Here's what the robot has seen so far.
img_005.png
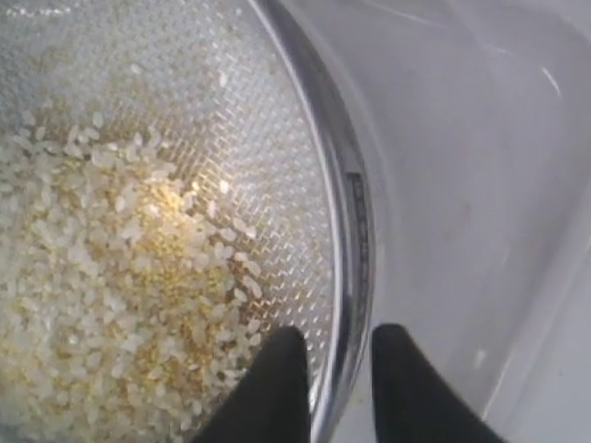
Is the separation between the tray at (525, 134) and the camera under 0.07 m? No.
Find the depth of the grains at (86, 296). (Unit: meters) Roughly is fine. 0.19
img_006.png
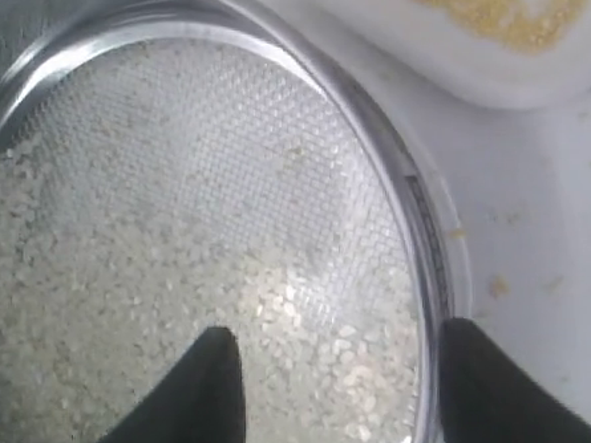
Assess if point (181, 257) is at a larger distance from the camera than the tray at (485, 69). Yes.
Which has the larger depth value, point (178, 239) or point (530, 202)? point (178, 239)
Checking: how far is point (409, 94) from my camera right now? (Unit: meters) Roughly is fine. 0.19
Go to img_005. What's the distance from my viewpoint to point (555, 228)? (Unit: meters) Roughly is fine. 0.16
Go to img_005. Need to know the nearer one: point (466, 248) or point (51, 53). point (466, 248)
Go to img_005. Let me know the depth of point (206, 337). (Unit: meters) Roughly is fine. 0.18
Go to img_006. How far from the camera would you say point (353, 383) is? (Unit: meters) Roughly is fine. 0.19
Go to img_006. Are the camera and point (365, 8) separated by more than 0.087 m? Yes.
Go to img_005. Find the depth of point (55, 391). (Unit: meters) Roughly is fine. 0.20
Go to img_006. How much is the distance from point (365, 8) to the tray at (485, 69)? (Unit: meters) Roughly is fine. 0.04
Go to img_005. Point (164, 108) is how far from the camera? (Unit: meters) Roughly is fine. 0.18
